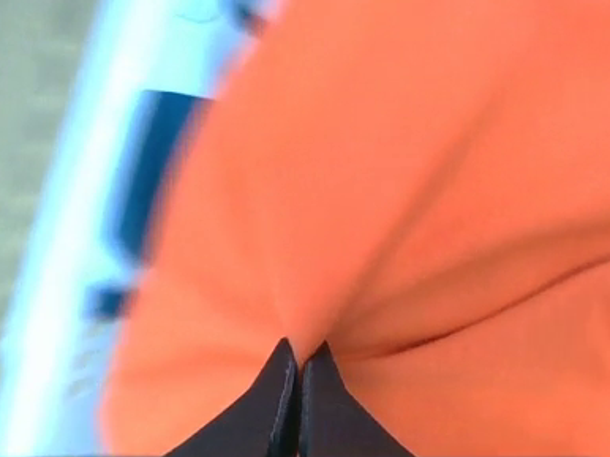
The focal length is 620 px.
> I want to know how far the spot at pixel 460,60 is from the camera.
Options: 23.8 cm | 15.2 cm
15.2 cm
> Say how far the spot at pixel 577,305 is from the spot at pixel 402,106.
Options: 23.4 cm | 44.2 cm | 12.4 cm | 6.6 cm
6.6 cm
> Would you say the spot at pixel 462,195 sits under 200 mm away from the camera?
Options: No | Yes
Yes
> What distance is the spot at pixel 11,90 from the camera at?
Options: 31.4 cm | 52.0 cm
31.4 cm
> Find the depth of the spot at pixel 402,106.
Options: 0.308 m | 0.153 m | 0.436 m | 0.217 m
0.153 m
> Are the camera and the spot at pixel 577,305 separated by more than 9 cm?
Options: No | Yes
Yes
